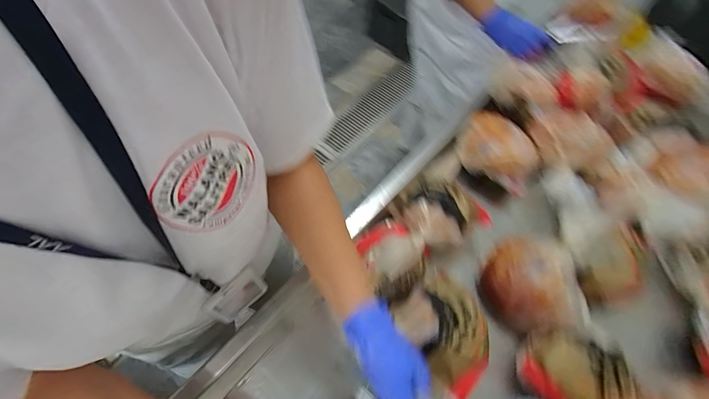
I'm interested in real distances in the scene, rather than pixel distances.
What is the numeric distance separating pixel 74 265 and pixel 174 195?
69 millimetres

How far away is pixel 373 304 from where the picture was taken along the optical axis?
13.21 inches

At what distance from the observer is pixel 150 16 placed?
0.16 m

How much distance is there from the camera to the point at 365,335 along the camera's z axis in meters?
0.33

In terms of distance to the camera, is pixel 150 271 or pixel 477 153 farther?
pixel 477 153

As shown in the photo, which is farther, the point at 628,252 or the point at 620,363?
the point at 628,252

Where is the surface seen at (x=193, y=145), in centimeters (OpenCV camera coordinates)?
(-10.9, -3.7, 22.2)

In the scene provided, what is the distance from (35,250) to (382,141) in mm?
1544

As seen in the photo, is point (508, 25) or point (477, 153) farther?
point (508, 25)

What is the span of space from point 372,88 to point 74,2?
1.94m

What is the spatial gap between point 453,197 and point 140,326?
0.42m

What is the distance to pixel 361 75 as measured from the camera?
203.1cm

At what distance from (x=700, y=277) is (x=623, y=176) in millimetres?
182

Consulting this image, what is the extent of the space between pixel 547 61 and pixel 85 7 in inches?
33.83

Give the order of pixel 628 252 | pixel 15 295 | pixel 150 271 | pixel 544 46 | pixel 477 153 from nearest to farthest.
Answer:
1. pixel 15 295
2. pixel 150 271
3. pixel 628 252
4. pixel 477 153
5. pixel 544 46

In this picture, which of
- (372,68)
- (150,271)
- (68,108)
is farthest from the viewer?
(372,68)

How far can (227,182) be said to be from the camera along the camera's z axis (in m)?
0.26

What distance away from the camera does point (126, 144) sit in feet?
0.60

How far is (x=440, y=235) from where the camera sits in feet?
1.59

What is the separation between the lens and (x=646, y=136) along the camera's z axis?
0.64 meters

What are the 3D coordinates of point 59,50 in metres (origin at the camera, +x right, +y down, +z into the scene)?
(-0.130, -0.066, 0.145)

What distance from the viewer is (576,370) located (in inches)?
16.55

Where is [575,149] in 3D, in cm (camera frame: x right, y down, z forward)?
(39.4, -9.0, 58.5)
